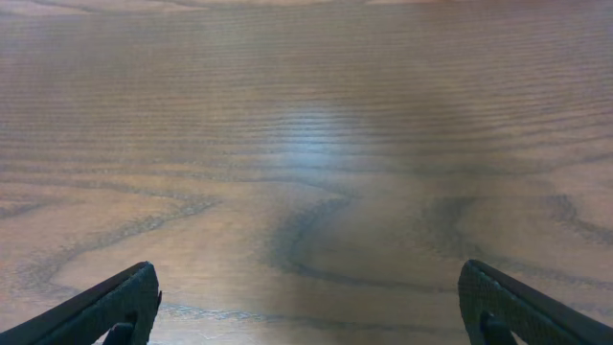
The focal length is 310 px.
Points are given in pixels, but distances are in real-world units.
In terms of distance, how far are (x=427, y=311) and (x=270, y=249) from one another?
0.091m

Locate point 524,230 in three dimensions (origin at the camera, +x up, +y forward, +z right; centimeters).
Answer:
(-3.4, 17.9, 12.8)

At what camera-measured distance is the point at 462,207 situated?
0.612 feet

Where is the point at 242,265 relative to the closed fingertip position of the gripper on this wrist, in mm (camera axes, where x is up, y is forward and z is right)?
(-19, 82, -34)

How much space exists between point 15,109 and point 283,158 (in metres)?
0.206

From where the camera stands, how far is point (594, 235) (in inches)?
6.93

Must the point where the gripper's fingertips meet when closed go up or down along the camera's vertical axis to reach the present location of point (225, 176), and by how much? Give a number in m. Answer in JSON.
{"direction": "up", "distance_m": 0.031}

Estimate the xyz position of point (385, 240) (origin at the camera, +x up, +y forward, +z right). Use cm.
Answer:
(-4.0, 18.0, 4.7)

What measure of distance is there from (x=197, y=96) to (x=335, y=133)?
0.106 meters

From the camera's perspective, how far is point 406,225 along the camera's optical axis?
0.601ft

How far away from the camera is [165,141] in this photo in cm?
21.3

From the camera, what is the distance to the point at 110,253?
0.182 m

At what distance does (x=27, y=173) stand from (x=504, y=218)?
1.003 feet

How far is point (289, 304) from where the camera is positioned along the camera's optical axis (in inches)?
6.58

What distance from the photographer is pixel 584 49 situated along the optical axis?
0.235 metres

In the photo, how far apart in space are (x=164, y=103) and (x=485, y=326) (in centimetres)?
22.8

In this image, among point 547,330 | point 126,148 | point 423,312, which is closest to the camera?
point 547,330

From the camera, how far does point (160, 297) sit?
17.0 cm

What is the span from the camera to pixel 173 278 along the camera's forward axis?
17.5 centimetres

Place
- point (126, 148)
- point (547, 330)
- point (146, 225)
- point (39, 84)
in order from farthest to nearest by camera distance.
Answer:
point (39, 84)
point (126, 148)
point (146, 225)
point (547, 330)

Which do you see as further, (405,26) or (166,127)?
(405,26)

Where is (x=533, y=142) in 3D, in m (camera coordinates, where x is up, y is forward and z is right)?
(0.019, 0.203, 0.151)

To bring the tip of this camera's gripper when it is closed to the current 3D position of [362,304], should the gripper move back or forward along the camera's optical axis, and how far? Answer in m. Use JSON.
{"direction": "forward", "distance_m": 0.071}

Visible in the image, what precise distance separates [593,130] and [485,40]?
0.323ft

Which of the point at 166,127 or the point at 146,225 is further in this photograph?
the point at 166,127

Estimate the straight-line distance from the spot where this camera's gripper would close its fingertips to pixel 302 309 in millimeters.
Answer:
81

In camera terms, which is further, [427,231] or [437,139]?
[437,139]
